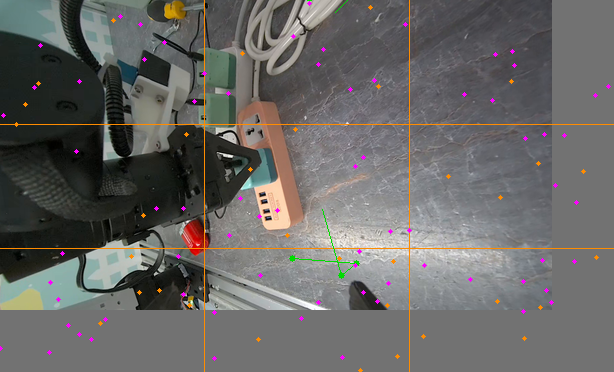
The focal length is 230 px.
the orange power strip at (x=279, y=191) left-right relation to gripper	right
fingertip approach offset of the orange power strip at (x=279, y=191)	18.8cm
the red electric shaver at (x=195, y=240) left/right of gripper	left
